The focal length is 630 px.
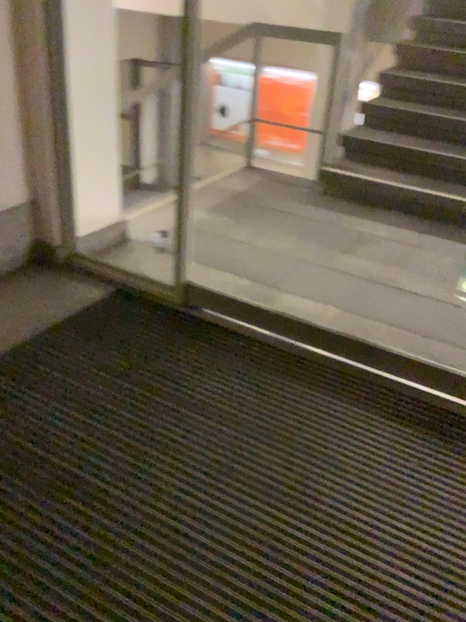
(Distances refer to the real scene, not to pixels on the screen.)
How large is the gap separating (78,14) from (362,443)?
2039mm

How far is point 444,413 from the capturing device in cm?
221

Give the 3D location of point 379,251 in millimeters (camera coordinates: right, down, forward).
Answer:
(787, -319, 3410)

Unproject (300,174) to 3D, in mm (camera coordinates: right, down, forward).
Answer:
(463, -942, 4390)

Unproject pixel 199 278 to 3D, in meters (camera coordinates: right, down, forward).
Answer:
(-0.16, -0.15, 2.97)

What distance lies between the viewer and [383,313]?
280cm

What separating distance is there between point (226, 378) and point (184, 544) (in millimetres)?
758

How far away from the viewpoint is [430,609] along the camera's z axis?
1.55m

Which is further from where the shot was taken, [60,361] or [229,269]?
[229,269]

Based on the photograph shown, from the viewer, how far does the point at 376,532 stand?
1.74m

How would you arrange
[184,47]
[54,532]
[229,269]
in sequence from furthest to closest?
[229,269], [184,47], [54,532]

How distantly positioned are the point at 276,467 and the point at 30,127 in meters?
1.79

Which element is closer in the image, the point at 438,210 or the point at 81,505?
the point at 81,505

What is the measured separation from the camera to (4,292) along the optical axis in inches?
107

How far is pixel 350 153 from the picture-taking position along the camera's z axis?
4.28m

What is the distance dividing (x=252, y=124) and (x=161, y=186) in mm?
768

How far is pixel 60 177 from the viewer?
9.19ft

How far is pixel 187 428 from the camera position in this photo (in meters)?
2.05

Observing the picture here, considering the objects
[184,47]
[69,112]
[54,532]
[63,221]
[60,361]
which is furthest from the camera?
[63,221]

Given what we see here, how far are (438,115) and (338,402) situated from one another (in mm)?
2738

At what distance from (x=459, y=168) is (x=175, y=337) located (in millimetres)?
2463

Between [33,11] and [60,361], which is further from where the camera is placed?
[33,11]

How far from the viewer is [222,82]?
14.0 ft
